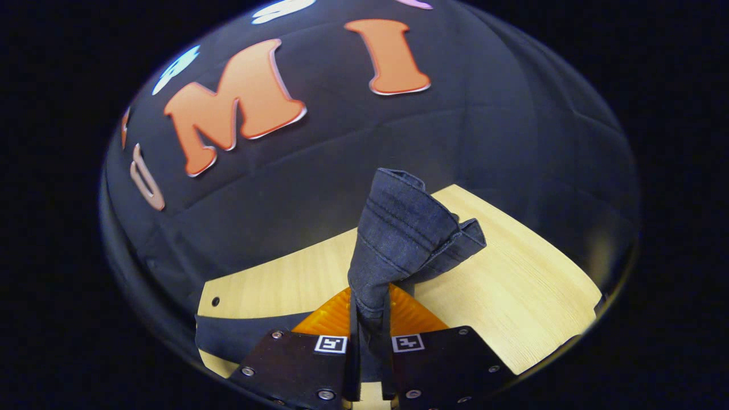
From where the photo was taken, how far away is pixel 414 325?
0.262 feet

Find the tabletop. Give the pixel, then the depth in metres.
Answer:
(512, 285), 0.257 metres

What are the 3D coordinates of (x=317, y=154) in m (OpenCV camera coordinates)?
(-0.118, -0.155, 0.418)

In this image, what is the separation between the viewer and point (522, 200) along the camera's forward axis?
616 millimetres

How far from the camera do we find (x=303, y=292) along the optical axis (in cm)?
41.4

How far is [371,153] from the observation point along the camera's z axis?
1.508 feet

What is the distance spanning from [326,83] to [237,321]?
2.454 feet

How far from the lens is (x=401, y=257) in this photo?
10.2 cm

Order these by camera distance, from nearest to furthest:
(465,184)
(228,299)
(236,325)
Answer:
(236,325) < (228,299) < (465,184)

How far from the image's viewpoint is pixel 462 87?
0.387 metres

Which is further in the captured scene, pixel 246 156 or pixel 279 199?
pixel 279 199

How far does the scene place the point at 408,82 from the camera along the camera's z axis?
13.94 inches

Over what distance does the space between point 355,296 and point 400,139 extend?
45.6 cm

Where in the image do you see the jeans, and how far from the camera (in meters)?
[398, 239], 0.101 meters

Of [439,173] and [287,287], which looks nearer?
[287,287]

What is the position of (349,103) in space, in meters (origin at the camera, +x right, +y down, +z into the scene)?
(-0.039, -0.283, 0.361)

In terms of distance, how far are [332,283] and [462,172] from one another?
0.606 m

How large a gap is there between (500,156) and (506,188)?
168mm

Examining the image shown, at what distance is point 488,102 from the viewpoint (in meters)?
0.424
